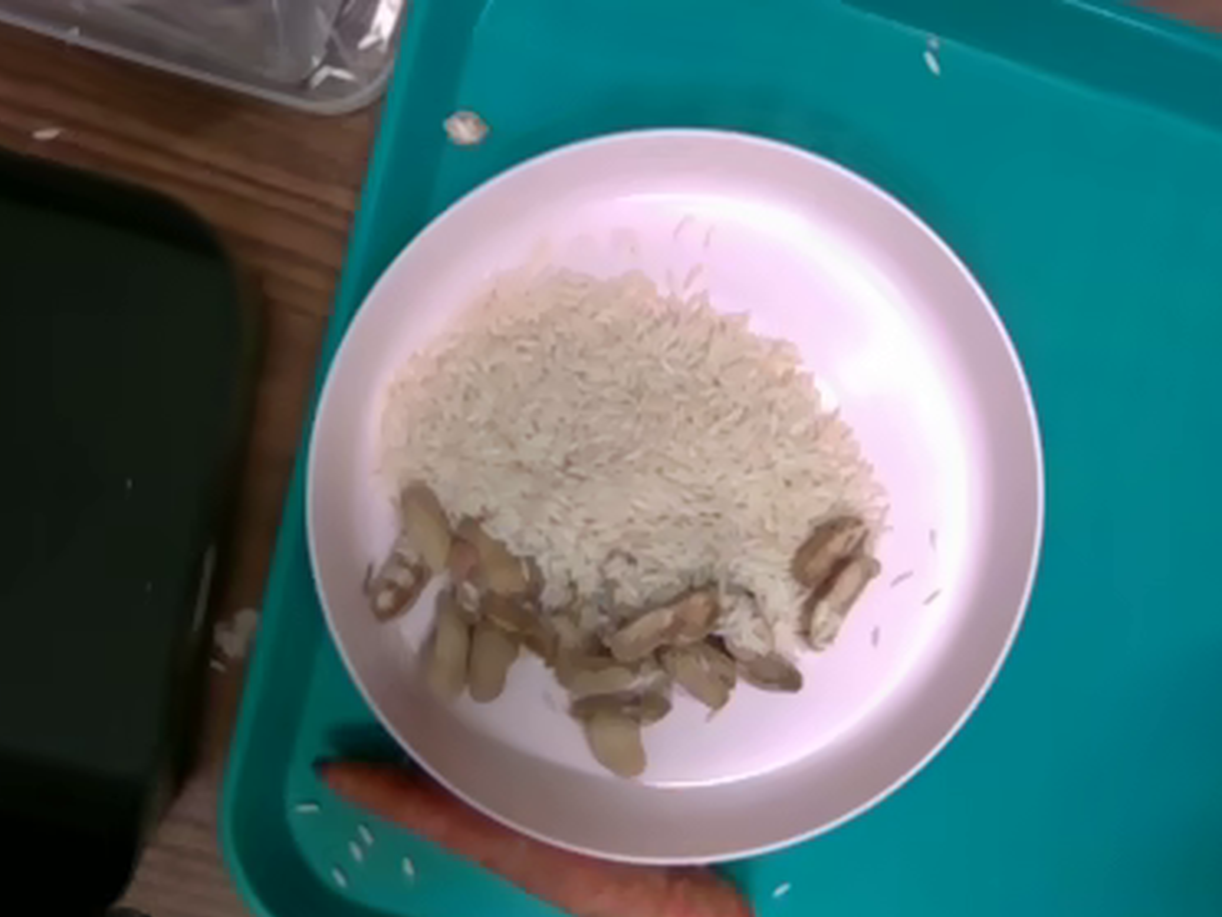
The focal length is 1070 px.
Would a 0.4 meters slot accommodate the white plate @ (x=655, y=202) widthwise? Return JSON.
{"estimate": true}
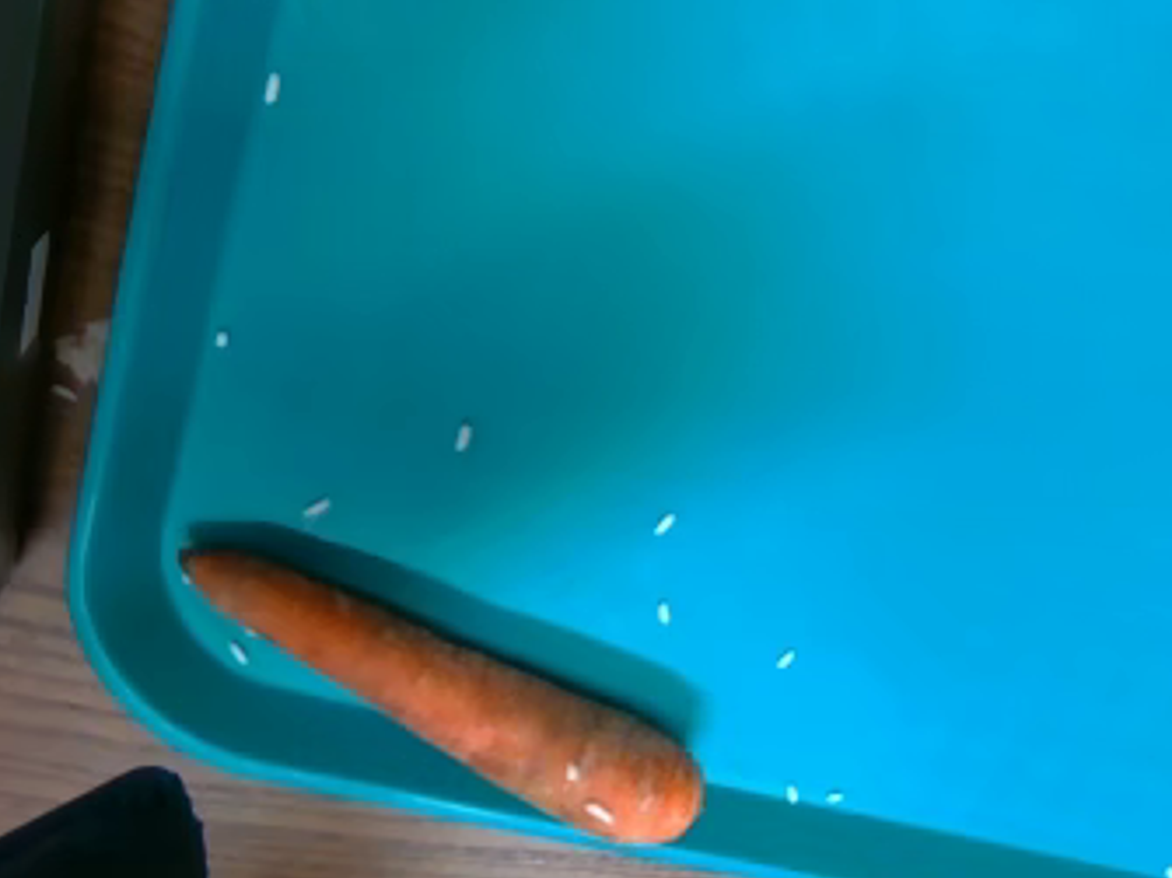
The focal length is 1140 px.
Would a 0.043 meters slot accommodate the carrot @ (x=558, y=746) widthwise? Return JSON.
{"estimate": true}
